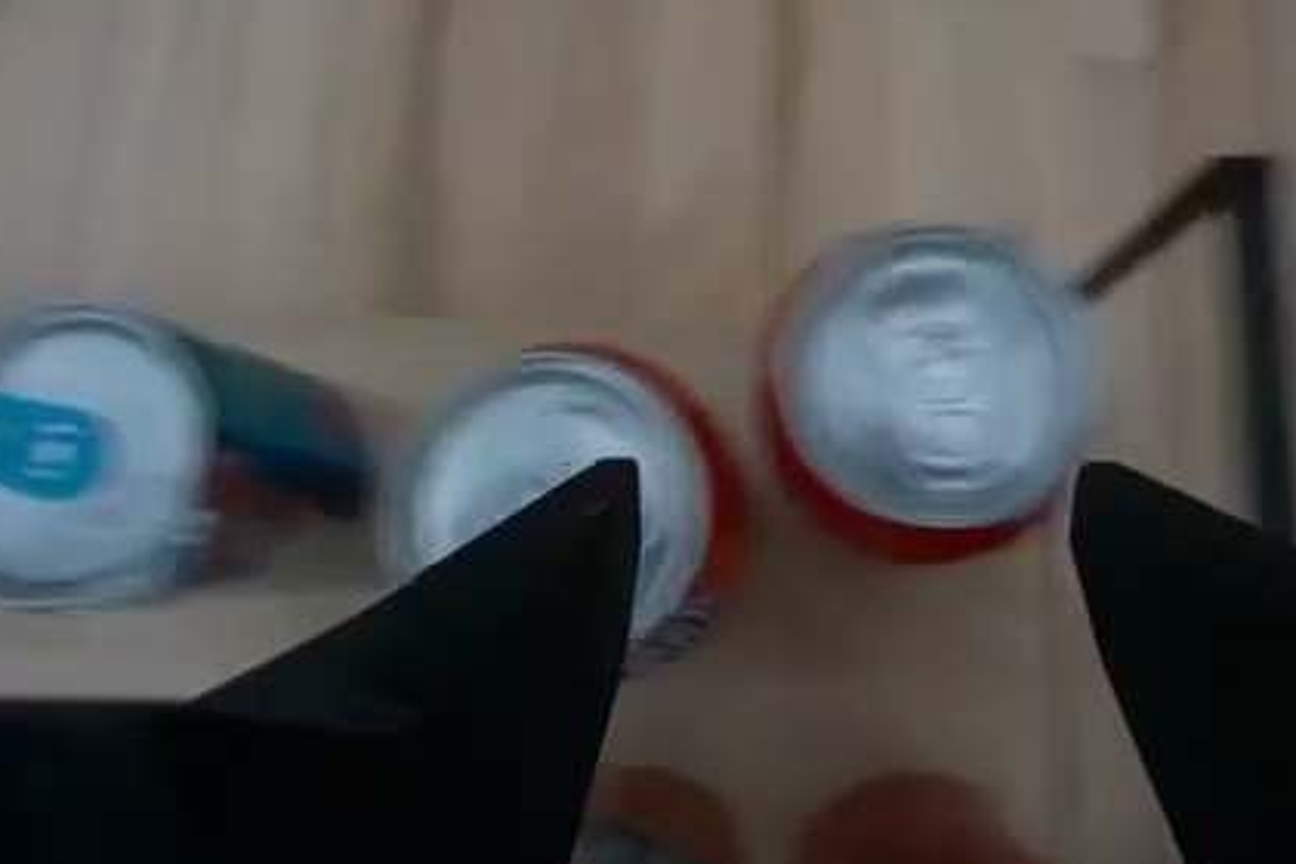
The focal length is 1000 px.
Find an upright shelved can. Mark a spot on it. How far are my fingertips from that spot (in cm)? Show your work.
Where the fingertips would meet: pixel (868, 514), depth ~ 11.0 cm
Upright shelved can: pixel (930, 387), depth ~ 17.2 cm
Forward = object depth - fingertip depth = 17.2 - 11.0 = 6.2 cm
Right of the fingertips ~ 1.6 cm
Down from the fingertips ~ -1.1 cm
Distance = sqrt(forward**2 + right**2 + down**2) = sqrt(6.2**2 + 1.6**2 + (-1.1)**2) = 6.5 cm
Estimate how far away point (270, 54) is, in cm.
37.7
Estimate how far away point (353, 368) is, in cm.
30.6
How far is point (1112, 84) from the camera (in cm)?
36.2
